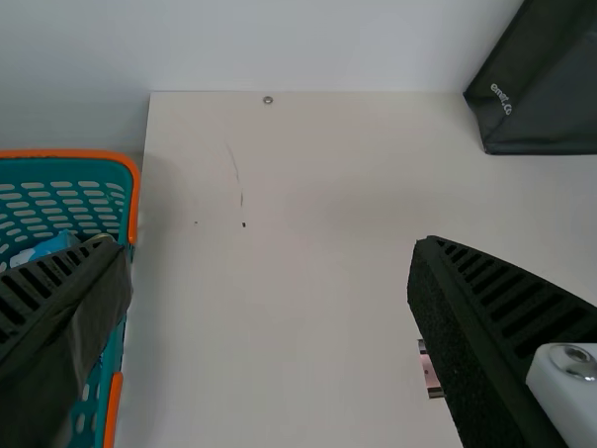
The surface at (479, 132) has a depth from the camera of 0.577 meters.
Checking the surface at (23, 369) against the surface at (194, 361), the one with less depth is the surface at (23, 369).
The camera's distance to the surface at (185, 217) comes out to 0.466 meters.
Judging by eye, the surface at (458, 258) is 0.101 meters from the camera.
